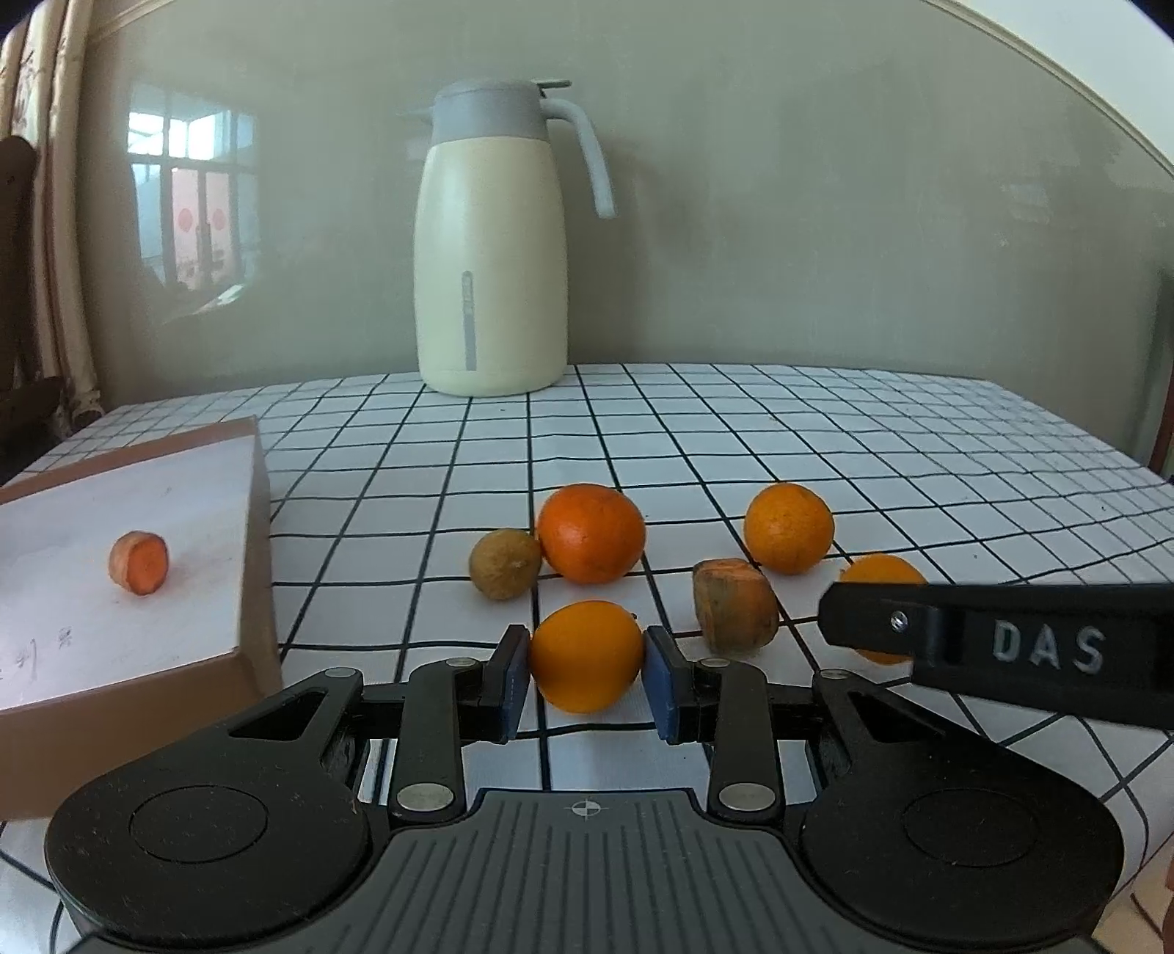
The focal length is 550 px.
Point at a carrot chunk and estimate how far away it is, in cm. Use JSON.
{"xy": [736, 606], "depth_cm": 16.4}
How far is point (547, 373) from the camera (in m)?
0.456
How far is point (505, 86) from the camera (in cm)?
33.6
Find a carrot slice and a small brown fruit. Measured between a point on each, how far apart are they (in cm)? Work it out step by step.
Carrot slice: at (140, 562), depth ≈ 18.3 cm
Small brown fruit: at (505, 563), depth ≈ 19.9 cm
Difference across the image ≈ 16.8 cm
Depth difference = 19.9 - 18.3 = 1.6 cm
Distance = sqrt(difference across the image^2 + depth difference^2) = sqrt(16.8^2 + 1.6^2) = 16.9 cm
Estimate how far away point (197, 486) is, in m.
0.258
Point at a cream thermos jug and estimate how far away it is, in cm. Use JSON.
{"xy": [490, 250], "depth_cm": 38.7}
